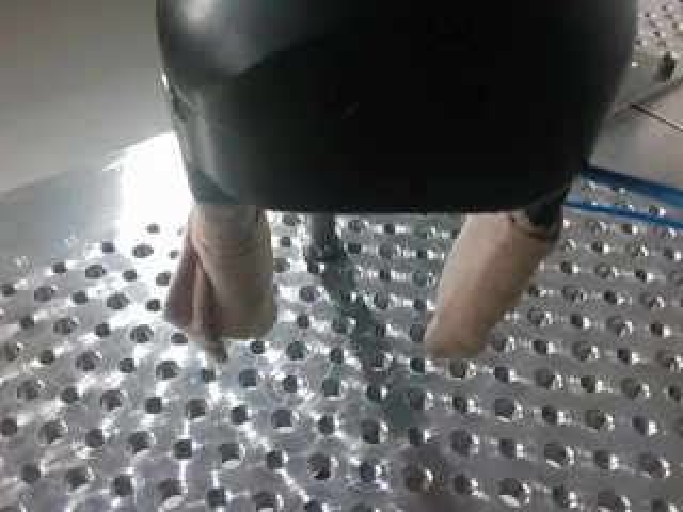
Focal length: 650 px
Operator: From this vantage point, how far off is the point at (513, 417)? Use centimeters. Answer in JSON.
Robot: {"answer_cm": 20.9}
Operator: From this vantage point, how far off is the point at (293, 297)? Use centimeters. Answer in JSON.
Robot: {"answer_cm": 24.3}
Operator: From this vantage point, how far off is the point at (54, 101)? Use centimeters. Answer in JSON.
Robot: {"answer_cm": 158.8}
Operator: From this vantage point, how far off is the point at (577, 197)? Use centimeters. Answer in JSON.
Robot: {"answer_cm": 29.6}
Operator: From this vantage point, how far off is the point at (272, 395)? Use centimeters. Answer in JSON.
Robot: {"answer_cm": 21.0}
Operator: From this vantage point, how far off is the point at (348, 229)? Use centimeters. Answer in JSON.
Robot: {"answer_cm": 27.3}
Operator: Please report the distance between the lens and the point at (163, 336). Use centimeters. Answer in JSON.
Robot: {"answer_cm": 22.7}
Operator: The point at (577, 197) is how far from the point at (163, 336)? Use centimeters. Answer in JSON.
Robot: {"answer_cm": 19.0}
